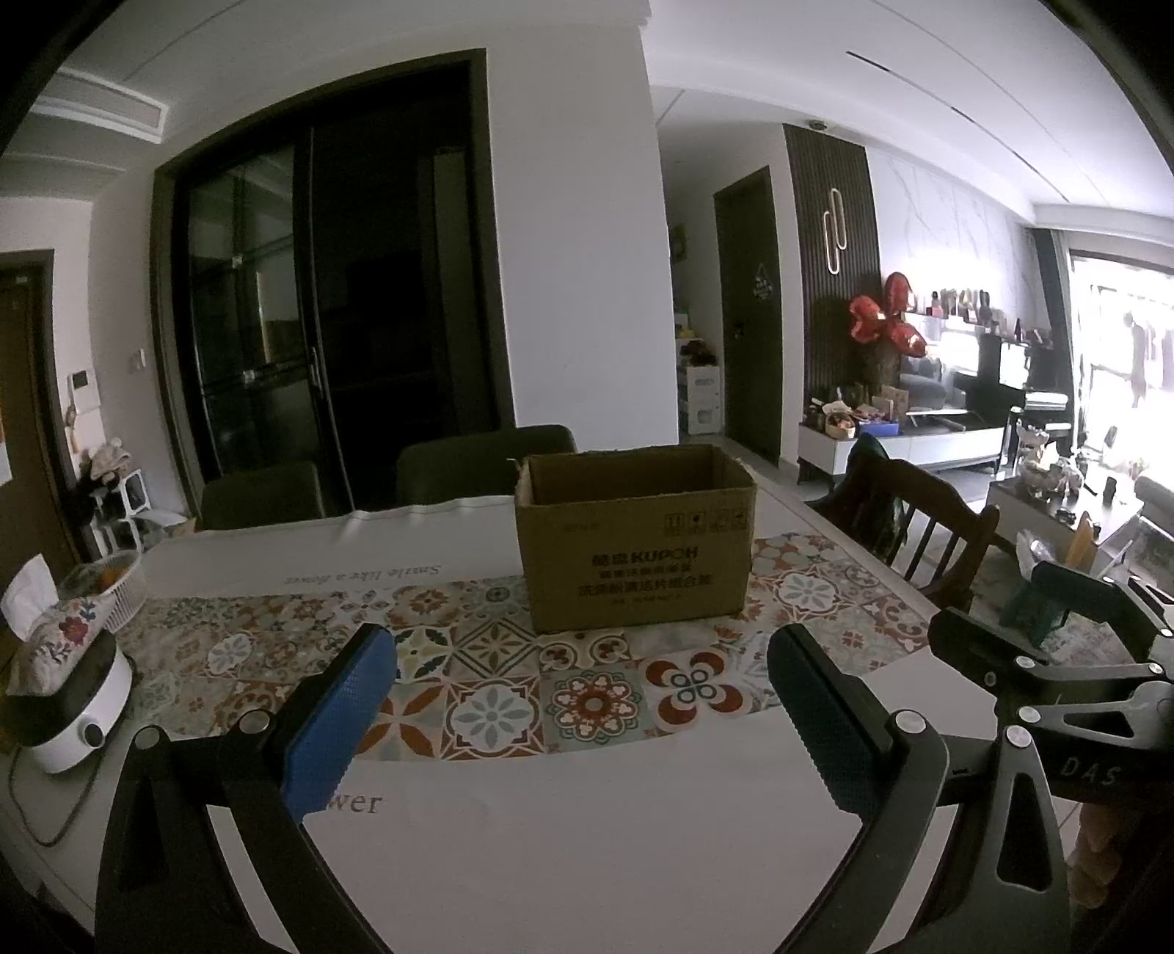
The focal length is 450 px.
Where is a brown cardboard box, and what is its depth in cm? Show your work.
Position in the image: (625, 538)
Opposite edges: (519, 545), (753, 528)
Size in pixels = √((753 - 519)² + (545 - 528)²) = 235 px
Real size ≈ 22.5 cm
Depth = focal length × real size / size in pixels = 450 × 22.5 / 235 = 43.1 cm
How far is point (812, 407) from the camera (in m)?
2.424
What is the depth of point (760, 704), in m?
0.341
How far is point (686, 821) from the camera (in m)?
0.249
